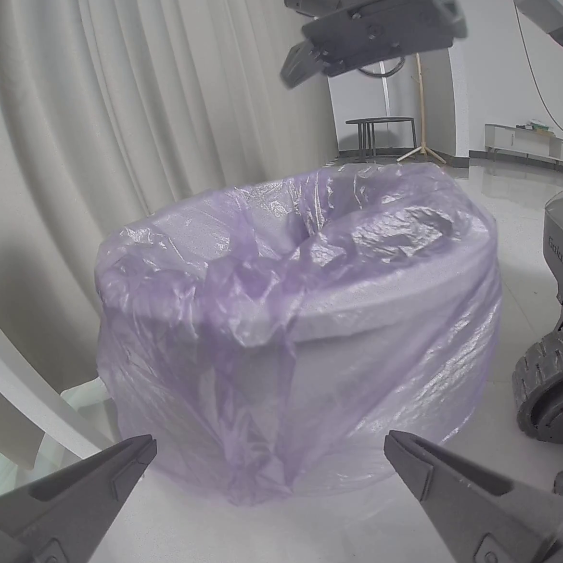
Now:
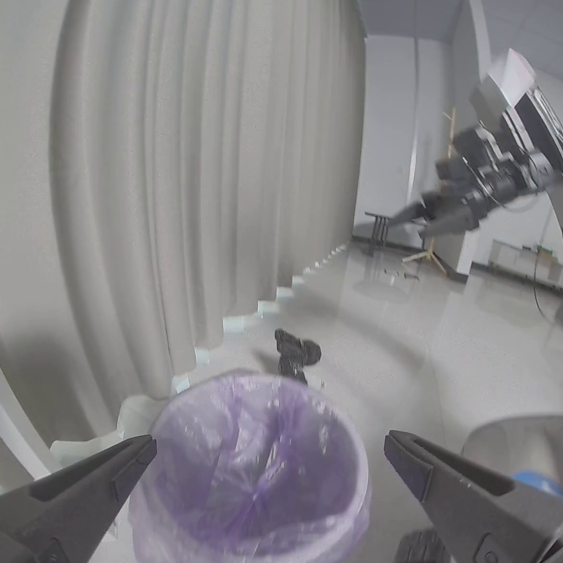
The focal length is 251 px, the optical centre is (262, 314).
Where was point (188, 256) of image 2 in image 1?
[163, 157]
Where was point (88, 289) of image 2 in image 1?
[56, 196]
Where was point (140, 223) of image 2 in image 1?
[97, 109]
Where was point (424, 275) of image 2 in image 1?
[423, 167]
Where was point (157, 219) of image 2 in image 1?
[116, 111]
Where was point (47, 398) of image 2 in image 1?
[32, 329]
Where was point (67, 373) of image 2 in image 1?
[46, 287]
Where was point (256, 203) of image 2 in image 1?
[224, 102]
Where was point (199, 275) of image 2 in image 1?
[181, 175]
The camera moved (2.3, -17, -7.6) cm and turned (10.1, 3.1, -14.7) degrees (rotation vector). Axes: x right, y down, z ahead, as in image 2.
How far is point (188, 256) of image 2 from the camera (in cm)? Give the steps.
In image 1: (163, 157)
Lens distortion: too large to triangulate
Estimated depth: about 62.5 cm
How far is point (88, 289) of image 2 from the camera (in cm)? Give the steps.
In image 1: (56, 196)
Lens distortion: too large to triangulate
Estimated depth: about 40.5 cm
